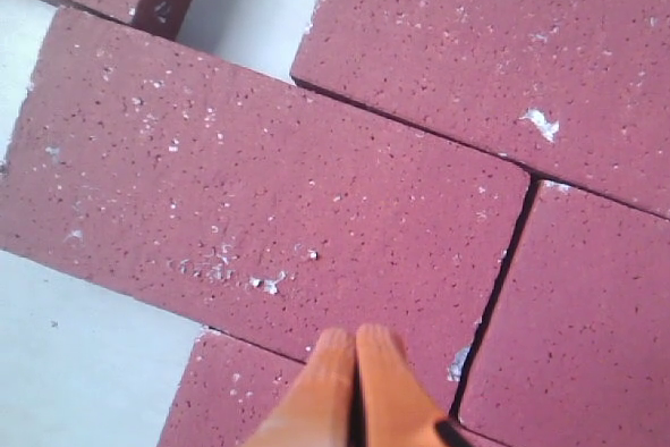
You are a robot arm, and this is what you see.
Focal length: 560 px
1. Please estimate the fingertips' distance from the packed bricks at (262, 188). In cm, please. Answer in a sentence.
It's 15.5 cm.
